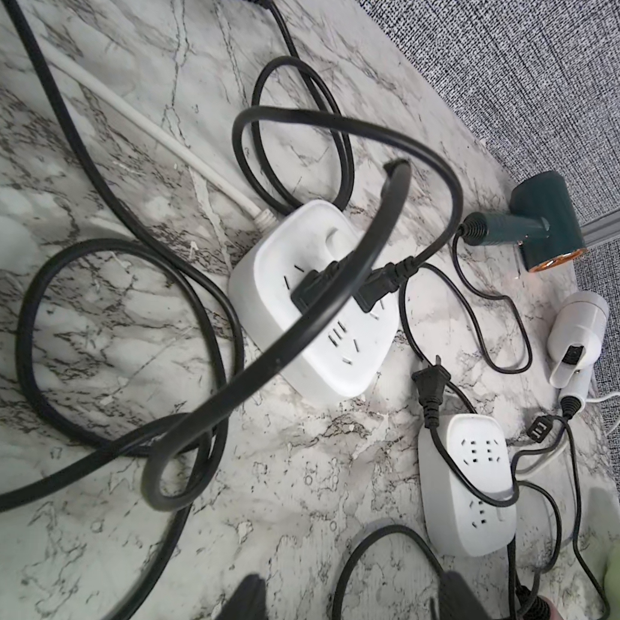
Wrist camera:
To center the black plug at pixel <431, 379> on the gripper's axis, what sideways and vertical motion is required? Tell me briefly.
Go 0.065 metres to the right and 0.059 metres down.
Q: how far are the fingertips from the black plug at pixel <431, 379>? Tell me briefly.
The black plug at pixel <431, 379> is 0.220 metres away.
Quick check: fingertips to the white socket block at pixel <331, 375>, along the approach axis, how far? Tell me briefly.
The white socket block at pixel <331, 375>: 0.128 metres.
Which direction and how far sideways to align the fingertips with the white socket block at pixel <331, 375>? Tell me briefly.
I'd say 0.007 metres to the left.
